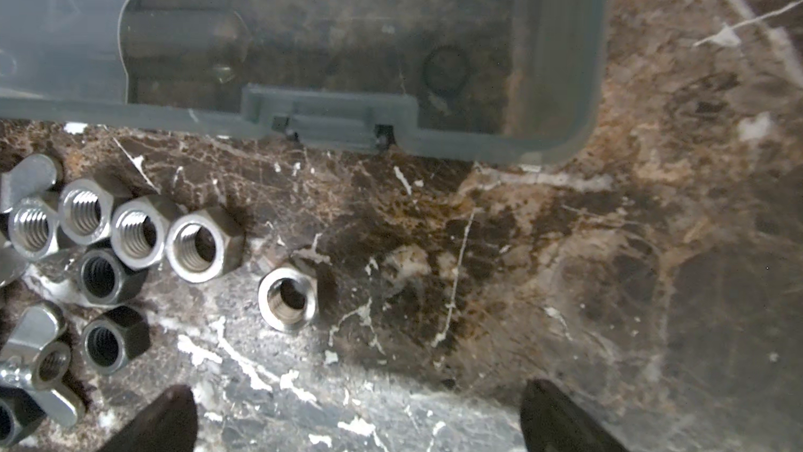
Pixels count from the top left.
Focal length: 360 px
What's the grasp width for the nut @ (209, 222)? Give it in centimetres. Tell me briefly.
Something like 2.8 centimeters.
